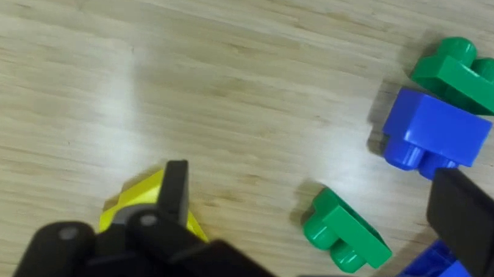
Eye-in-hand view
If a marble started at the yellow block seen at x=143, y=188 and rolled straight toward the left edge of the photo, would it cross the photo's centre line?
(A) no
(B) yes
(A) no
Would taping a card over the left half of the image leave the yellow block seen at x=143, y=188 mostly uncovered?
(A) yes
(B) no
(B) no
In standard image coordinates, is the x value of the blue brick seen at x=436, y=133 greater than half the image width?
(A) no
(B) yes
(B) yes
